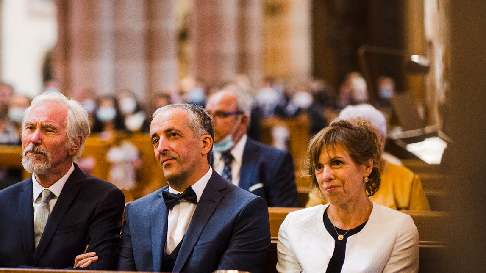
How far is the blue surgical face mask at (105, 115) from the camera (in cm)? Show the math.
Edge pixels: (96, 114), (116, 114)
Actual size ≈ 29.0 cm
Apparent size = 116 − 96 = 20 px
Focal length ≈ 1350 px
Depth = focal length × actual size ÷ apparent size = 1350 × 29.0 ÷ 20 = 1957.5 cm
